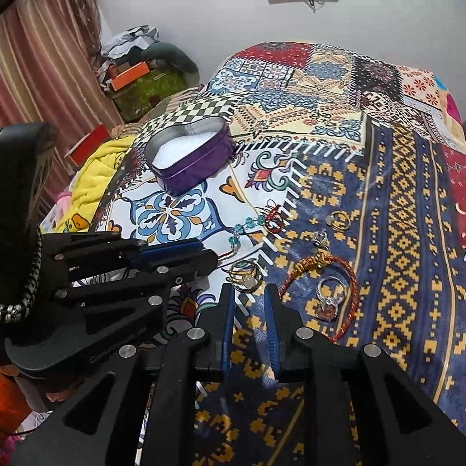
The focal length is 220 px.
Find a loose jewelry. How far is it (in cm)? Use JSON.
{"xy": [246, 275], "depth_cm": 15.3}
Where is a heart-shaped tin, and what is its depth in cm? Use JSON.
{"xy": [191, 161], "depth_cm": 19.4}
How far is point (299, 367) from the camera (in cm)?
6.4
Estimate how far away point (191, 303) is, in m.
0.15
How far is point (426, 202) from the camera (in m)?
0.14
